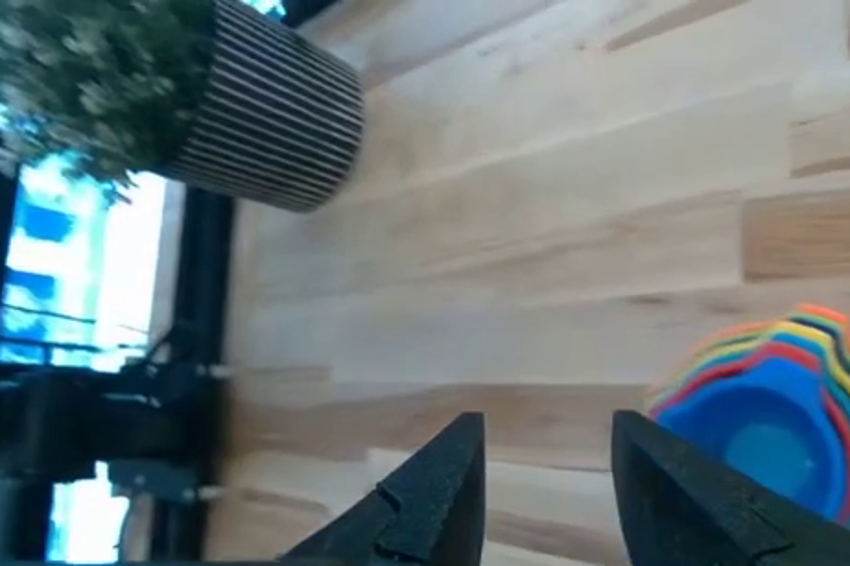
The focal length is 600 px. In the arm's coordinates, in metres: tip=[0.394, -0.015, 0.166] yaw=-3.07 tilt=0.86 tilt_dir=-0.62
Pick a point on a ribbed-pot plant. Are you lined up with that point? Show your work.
Ribbed-pot plant: pixel (177, 89)
Going straight down, the gripper lands at: (755, 428)
Offset right in the image ~ -0.298 m
Offset up in the image ~ 0.198 m
Image right, in the arm's axes = (cos(yaw), sin(yaw)) = (cos(-3.07), sin(-3.07)) = (-0.997, -0.072)
Image up, in the arm's axes = (-sin(yaw), cos(yaw)) = (0.072, -0.997)
Move = offset right * image right + offset up * image up = -0.298 * (-0.997, -0.072) + 0.198 * (0.072, -0.997) = (0.311, -0.176) m
Goal = tip + move = (0.394, -0.015) + (0.311, -0.176) = (0.705, -0.191) m
Distance to move = sqrt(0.311**2 + (-0.176)**2) = 0.357 m
Lined up (within 0.02 m)? 0.357 >= 0.02, so no
